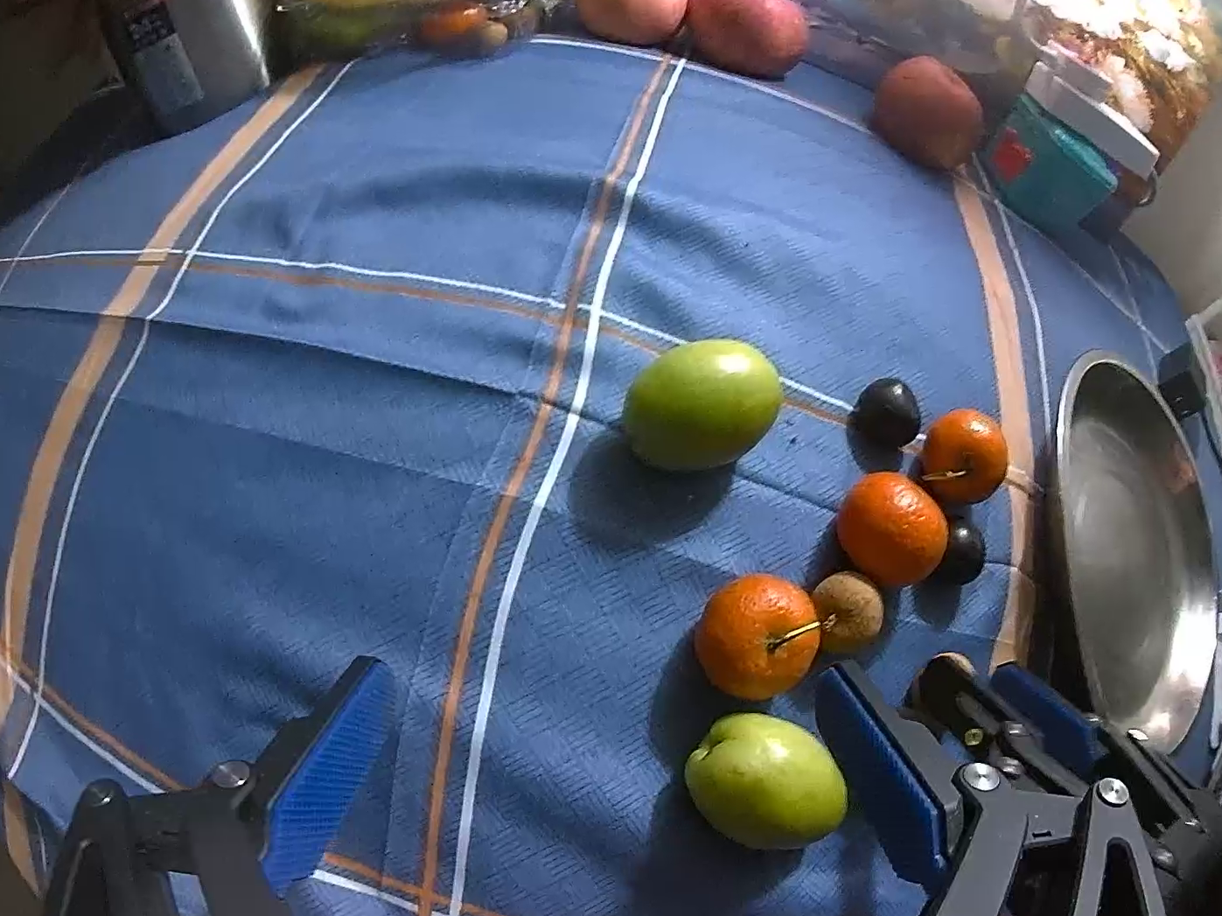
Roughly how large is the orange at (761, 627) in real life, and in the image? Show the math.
Actual span ≈ 3.6 cm
Edge pixels: (735, 696), (781, 578)
Span in pixels = √((781 - 735)² + (696 - 578)²) = 127 px
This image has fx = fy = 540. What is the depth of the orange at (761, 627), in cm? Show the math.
Distance from the camera = focal length × actual span / span in pixels = 540 × 3.6 / 127 = 15.3 cm
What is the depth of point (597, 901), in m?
0.137
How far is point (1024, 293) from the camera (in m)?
0.228
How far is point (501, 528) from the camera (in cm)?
16.6
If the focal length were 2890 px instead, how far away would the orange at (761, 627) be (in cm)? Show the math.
Distance from the camera = focal length × actual span / span in pixels = 2890 × 3.6 / 127 = 81.9 cm
